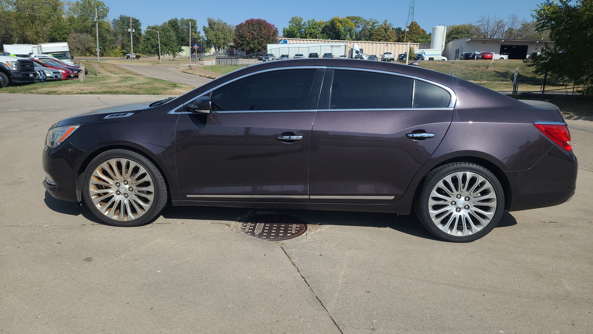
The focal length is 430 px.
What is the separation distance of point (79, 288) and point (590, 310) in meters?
3.69

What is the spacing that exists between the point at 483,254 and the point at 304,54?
63351 millimetres

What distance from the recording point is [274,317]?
285 centimetres

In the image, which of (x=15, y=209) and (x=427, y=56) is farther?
(x=427, y=56)

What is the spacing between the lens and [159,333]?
2.65 m

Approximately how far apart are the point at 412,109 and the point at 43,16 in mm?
89342

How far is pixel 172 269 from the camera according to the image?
11.4 ft

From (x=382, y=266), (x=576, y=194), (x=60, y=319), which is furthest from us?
(x=576, y=194)

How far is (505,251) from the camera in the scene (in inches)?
157

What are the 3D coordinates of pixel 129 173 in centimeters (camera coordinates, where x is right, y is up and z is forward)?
(-164, -6, 416)

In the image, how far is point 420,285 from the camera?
10.8 feet

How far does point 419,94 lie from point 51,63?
94.1 ft

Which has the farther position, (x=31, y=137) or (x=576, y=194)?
(x=31, y=137)

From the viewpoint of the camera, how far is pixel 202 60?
7319 centimetres

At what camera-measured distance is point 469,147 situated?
3.87 metres

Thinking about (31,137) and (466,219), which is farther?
(31,137)

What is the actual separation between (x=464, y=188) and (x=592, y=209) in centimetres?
241

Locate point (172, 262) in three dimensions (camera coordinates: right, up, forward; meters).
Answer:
(-1.05, -0.80, 3.59)

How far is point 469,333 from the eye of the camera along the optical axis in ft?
8.93

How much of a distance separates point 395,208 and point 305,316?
5.38 feet

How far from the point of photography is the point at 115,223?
429 cm

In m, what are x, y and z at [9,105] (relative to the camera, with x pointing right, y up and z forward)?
(-9.39, 2.00, 13.89)

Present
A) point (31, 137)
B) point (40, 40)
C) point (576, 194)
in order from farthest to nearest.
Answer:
1. point (40, 40)
2. point (31, 137)
3. point (576, 194)
